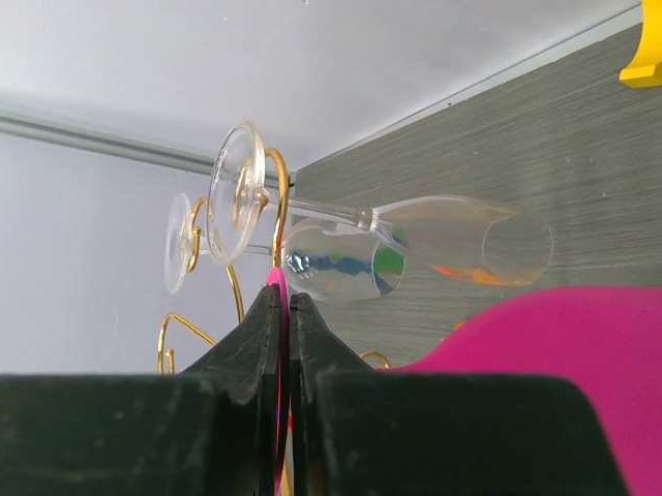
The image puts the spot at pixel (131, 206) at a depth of 0.784 m.
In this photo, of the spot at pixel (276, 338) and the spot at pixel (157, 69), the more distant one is the spot at pixel (157, 69).
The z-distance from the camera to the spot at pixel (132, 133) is 0.737 m.
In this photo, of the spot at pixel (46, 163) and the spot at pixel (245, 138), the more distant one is the spot at pixel (46, 163).
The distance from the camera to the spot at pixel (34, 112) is 0.658 m.
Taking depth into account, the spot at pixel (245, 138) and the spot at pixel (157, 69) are 0.419 m apart.
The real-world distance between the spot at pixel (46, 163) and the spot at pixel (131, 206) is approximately 0.152 m.
